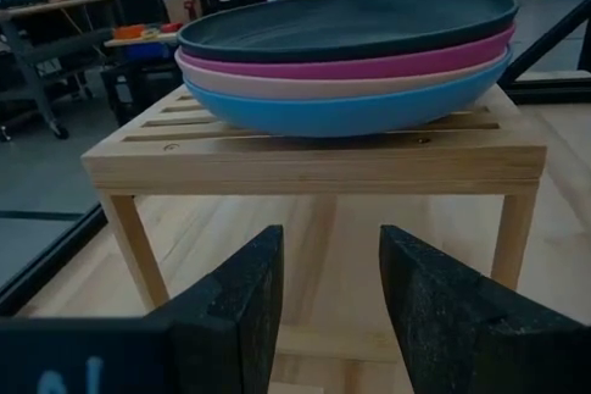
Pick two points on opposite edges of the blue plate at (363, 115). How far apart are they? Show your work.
True size ≈ 14.0 cm
Edge pixels: (213, 114), (491, 86)
Size in pixels = √((491 - 213)² + (114 - 86)²) = 279 px
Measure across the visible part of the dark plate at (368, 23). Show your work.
True size ≈ 16.9 cm
Edge pixels: (182, 44), (516, 8)
Size in pixels = √((516 - 182)² + (44 - 8)²) = 336 px
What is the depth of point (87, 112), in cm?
369.3
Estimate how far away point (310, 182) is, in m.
0.210
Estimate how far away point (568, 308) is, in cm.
29.9
